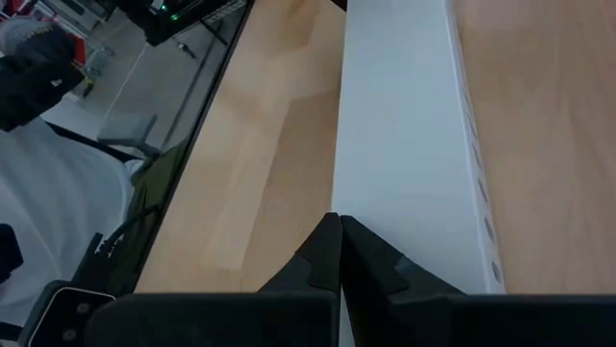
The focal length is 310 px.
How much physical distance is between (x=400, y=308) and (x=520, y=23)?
226mm

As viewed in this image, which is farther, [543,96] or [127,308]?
[543,96]

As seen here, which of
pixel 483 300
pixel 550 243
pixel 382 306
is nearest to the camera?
pixel 483 300

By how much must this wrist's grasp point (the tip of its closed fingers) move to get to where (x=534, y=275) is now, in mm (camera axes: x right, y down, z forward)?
(84, 24, 21)

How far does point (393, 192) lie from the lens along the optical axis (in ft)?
0.351

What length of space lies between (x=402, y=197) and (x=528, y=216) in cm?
8.0

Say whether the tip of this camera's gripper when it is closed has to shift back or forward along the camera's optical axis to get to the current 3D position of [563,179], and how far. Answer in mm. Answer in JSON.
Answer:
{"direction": "forward", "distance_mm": 33}

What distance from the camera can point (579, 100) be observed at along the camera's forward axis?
6.15 inches

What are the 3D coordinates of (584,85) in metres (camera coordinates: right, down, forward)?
(0.141, -0.046, 0.159)

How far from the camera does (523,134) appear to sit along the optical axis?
6.41 inches

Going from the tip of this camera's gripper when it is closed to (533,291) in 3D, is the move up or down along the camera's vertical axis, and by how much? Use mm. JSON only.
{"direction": "down", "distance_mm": 30}

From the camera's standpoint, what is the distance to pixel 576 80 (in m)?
0.162

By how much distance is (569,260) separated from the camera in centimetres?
12.7

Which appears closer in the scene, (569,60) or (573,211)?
(573,211)

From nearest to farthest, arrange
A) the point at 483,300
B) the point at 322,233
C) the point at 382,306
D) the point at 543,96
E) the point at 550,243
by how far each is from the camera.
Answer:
the point at 483,300
the point at 382,306
the point at 322,233
the point at 550,243
the point at 543,96

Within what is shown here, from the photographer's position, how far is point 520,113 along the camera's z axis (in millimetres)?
170

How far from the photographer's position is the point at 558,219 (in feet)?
0.445

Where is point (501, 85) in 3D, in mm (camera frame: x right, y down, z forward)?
(114, -53, 184)

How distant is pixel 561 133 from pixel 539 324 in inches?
6.21

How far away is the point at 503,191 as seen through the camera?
0.154 m

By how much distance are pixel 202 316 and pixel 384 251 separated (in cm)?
5.1

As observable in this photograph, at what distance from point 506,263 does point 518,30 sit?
152 millimetres

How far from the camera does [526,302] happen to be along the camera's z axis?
3.5cm

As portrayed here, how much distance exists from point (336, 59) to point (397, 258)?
203 millimetres

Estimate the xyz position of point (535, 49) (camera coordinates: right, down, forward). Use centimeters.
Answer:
(13.5, -7.4, 18.4)

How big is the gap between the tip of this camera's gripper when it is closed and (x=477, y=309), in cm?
7.5
